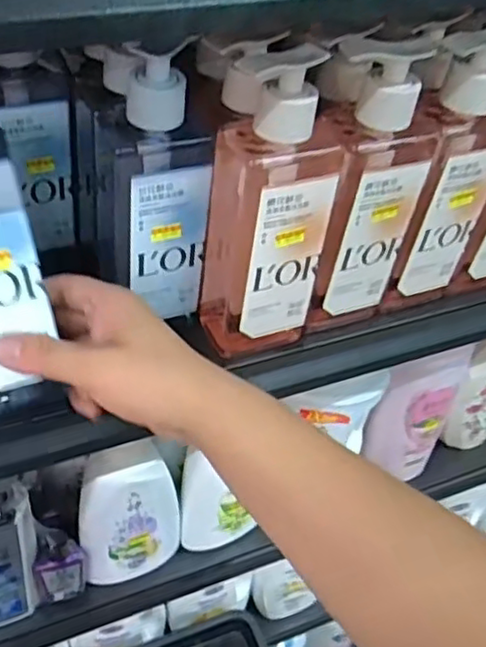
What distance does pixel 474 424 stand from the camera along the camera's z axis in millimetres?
853

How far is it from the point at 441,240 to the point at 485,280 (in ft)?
0.334

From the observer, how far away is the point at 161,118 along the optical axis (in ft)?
1.324

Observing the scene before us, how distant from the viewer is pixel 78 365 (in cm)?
38.9

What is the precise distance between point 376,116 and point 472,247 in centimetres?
17.2

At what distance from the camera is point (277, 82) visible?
1.272 feet

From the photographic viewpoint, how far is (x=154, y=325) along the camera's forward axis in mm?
412

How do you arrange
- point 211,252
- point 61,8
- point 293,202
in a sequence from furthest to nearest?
1. point 211,252
2. point 293,202
3. point 61,8

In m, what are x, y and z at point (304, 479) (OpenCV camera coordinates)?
(0.033, 0.085, 0.373)

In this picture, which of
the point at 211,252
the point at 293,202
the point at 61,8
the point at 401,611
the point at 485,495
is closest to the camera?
the point at 61,8

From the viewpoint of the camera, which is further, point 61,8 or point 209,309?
point 209,309

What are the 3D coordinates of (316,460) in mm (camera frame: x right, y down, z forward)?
(40, 76, 377)

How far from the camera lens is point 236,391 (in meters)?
0.389

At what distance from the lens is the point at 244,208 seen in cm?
41.2

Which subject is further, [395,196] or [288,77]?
[395,196]

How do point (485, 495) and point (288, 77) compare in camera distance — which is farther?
point (485, 495)

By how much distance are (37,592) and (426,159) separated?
0.543m

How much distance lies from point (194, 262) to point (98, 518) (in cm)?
29.7

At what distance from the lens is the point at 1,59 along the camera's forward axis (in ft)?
1.427

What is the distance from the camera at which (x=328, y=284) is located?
493 mm

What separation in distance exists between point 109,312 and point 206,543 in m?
0.425

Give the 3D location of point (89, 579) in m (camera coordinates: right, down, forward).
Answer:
(-0.158, 0.263, 0.685)

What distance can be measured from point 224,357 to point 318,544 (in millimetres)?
164
